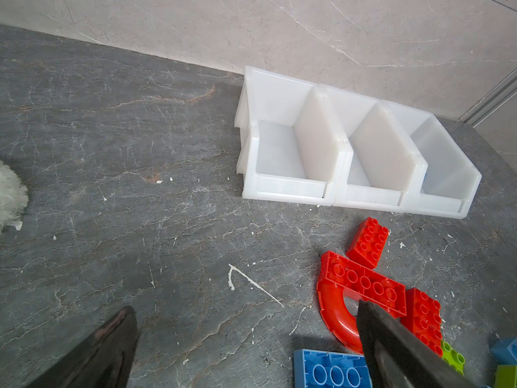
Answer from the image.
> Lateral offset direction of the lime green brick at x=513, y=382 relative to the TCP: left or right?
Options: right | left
right
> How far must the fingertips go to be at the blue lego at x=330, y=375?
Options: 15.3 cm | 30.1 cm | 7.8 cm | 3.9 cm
15.3 cm
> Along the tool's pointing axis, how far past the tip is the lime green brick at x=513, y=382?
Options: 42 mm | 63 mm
63 mm
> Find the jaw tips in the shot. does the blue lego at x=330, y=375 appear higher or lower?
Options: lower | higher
lower
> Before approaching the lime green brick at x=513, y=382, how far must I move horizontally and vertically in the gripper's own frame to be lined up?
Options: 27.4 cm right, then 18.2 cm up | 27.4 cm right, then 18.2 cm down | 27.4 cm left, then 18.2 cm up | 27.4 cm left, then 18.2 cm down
27.4 cm right, then 18.2 cm down
